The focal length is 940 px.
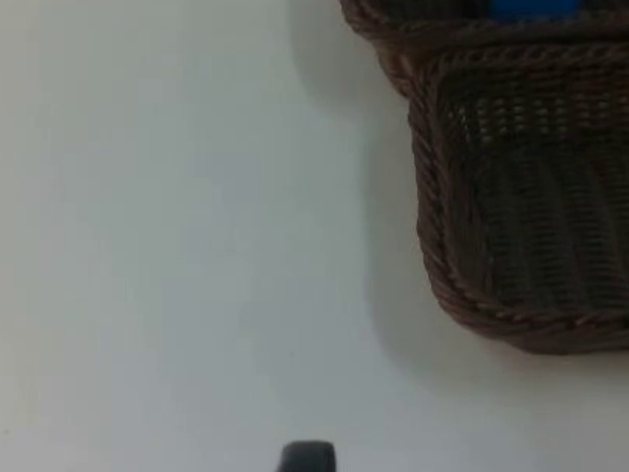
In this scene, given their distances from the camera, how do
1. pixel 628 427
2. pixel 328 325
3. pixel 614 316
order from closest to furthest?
pixel 614 316 < pixel 628 427 < pixel 328 325

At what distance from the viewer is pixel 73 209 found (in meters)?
0.536

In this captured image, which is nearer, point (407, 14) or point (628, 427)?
point (628, 427)

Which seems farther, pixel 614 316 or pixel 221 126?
pixel 221 126

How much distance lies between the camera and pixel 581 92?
0.527 m

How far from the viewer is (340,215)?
0.529 m

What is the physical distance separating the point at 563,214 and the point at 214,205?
0.192 m

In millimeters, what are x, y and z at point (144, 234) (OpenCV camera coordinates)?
(-94, -1, 523)

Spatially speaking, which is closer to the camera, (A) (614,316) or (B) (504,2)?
(A) (614,316)

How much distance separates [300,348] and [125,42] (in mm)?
273

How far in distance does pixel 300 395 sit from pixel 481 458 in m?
0.089

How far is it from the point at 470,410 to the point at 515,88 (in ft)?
0.612

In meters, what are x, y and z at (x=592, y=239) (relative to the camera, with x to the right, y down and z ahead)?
(0.145, 0.002, 0.497)

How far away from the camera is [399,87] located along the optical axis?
0.585 m

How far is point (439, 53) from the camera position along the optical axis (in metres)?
0.529

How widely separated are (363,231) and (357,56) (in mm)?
152

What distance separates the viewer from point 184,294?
495mm

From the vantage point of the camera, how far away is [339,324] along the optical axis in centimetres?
48.0

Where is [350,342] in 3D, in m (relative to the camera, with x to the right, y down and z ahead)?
(0.018, 0.053, 0.473)

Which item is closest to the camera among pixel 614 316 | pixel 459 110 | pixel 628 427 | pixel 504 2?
pixel 614 316

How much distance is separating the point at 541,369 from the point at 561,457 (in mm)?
47

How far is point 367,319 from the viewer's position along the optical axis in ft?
1.581

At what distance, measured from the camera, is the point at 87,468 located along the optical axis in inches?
17.01
